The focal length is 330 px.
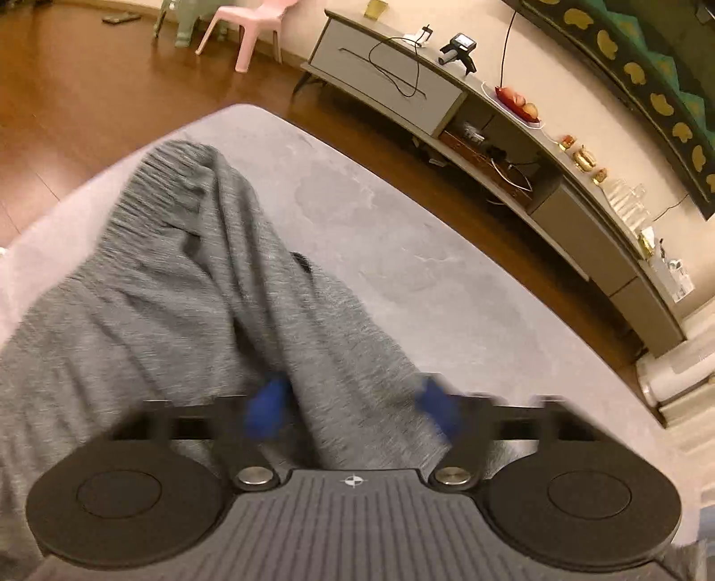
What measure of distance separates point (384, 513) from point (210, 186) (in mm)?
193

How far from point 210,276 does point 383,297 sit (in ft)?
0.393

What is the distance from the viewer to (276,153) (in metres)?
0.272

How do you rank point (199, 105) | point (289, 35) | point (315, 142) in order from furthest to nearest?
point (289, 35) → point (199, 105) → point (315, 142)

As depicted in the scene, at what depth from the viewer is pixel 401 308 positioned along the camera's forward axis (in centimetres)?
23.6

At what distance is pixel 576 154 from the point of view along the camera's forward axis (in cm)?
117.9

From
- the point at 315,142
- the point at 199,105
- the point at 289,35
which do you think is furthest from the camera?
the point at 289,35

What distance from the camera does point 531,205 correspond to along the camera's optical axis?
119.7 centimetres

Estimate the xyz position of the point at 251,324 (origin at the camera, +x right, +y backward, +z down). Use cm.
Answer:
(-4.7, -15.1, 1.1)

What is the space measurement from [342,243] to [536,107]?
59.13 inches

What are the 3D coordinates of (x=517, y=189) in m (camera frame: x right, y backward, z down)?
(0.676, -1.199, -0.458)

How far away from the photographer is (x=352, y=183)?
11.49 inches

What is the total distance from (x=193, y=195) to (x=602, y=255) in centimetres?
150.4

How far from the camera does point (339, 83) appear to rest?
1.165 meters

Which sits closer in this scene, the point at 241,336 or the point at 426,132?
the point at 241,336

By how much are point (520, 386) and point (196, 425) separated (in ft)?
0.823

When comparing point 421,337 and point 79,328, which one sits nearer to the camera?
point 79,328

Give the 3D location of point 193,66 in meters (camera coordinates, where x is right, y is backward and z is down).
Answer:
(-0.771, -1.190, -1.136)

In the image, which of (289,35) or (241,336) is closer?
(241,336)

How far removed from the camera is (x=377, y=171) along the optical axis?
1.210m

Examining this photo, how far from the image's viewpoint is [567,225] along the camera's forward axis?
3.730ft

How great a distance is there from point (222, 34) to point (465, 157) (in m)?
1.617

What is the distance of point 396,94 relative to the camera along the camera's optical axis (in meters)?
1.113
